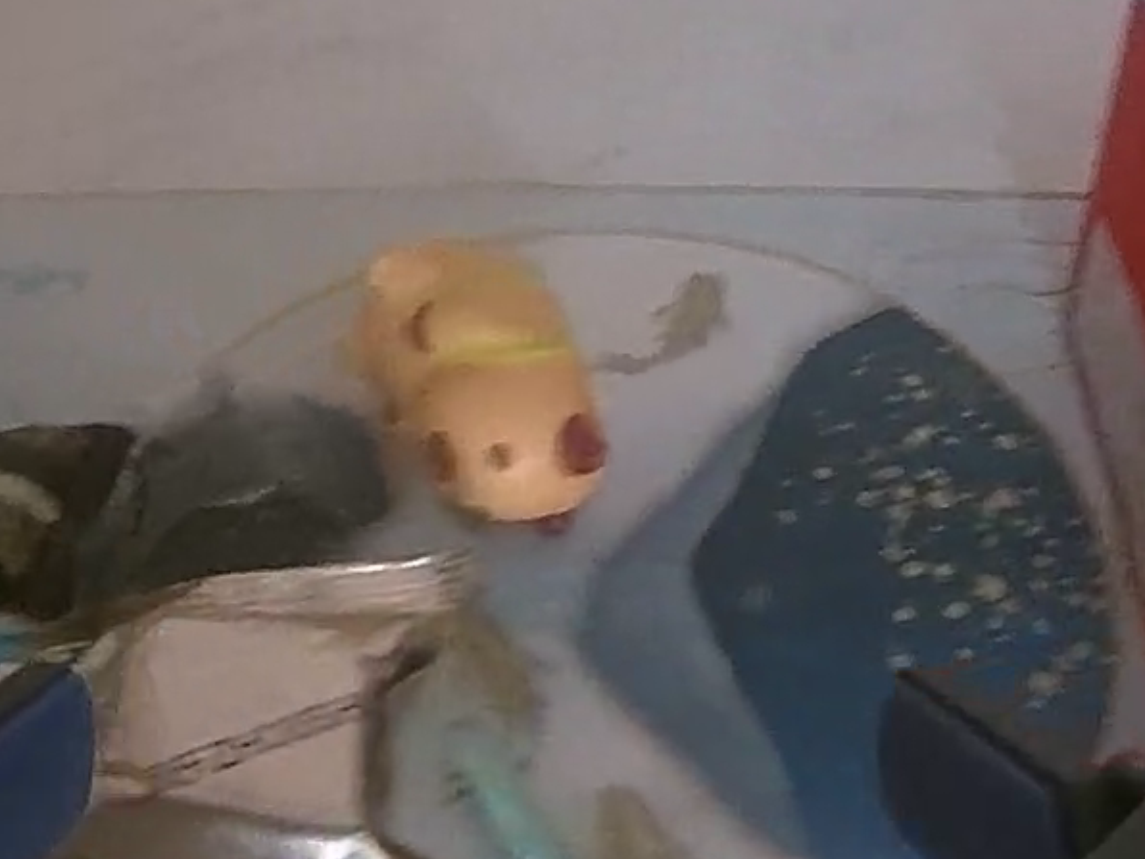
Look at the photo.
1. Would the yellow toy pig seen at [494, 387] be narrow enough to fit between fingers spread 7 cm apart? Return a boolean.
True
2. I need the crumpled silver foil pouch seen at [267, 667] at the yellow toy pig seen at [494, 387]. Do I move it left or right in the picture?
Right.
3. The crumpled silver foil pouch seen at [267, 667] remains still. In the picture, must the yellow toy pig seen at [494, 387] travel down or up to get to it?
Down.
